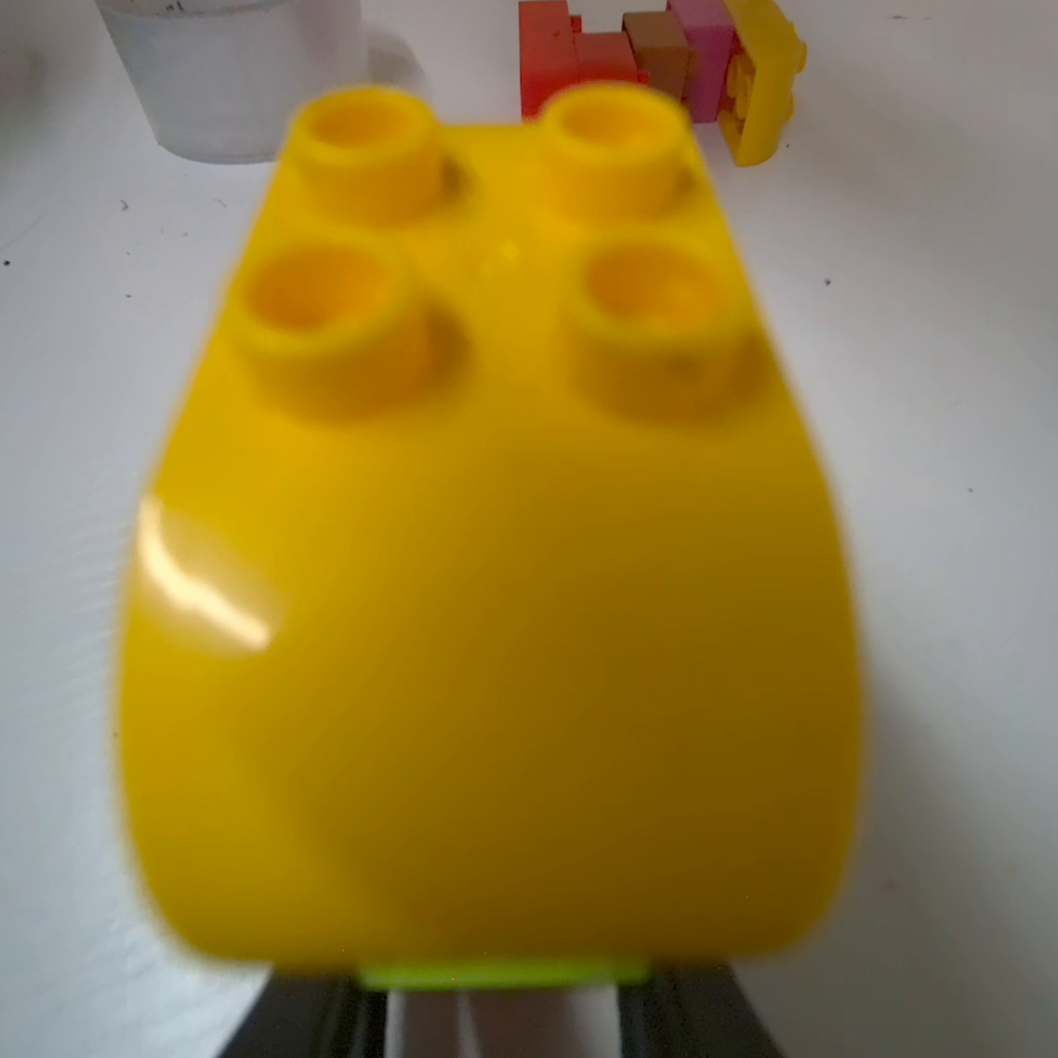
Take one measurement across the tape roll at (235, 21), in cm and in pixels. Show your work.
Actual span ≈ 8.9 cm
Opposite edges: (119, 52), (365, 52)
Span in the image = 365 − 119 = 246 px
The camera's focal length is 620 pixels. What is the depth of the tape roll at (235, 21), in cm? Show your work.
Distance from the camera = focal length × actual span ÷ span in the image = 620 × 8.9 ÷ 246 = 22.4 cm
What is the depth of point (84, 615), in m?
0.13
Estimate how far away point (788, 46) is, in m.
0.21
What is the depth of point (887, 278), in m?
0.19
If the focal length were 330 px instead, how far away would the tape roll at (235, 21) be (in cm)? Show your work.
Distance from the camera = focal length × actual span ÷ span in the image = 330 × 8.9 ÷ 246 = 11.9 cm
